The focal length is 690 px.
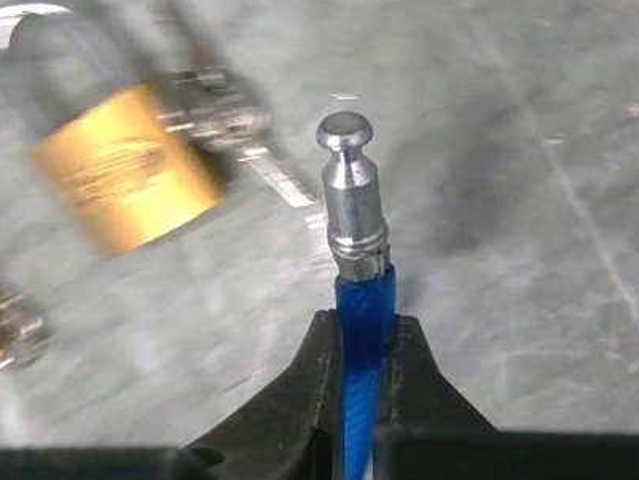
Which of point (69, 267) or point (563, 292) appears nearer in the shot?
point (563, 292)

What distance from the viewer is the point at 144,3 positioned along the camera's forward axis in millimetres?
156

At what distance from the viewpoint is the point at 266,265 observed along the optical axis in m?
0.18

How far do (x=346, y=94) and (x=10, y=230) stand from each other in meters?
0.10

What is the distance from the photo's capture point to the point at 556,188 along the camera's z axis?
0.496 feet

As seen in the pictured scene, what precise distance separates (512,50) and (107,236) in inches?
4.07

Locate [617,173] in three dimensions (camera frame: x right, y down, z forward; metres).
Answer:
(0.066, -0.015, 0.146)

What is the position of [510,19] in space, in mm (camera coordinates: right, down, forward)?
(39, -45, 138)

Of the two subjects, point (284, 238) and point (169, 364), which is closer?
point (284, 238)

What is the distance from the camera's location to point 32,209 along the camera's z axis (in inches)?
7.41

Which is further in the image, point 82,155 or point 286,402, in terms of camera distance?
point 82,155

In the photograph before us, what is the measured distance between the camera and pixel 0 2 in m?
0.16

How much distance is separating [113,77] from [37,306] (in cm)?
7.5

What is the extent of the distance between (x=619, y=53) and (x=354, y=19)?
0.181ft

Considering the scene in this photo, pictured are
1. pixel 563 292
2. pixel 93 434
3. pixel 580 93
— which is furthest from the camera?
pixel 93 434

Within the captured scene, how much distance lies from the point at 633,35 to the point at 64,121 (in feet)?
0.43

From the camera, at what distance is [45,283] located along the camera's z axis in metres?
0.20

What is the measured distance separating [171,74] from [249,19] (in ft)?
0.07

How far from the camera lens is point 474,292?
0.17m

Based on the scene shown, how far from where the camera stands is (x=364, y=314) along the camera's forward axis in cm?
13.4

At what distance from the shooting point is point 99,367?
20.9 cm

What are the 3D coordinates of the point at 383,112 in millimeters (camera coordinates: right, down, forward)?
(14, -28, 153)

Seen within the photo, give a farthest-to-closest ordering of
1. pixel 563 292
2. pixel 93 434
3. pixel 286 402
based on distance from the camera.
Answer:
pixel 93 434
pixel 563 292
pixel 286 402
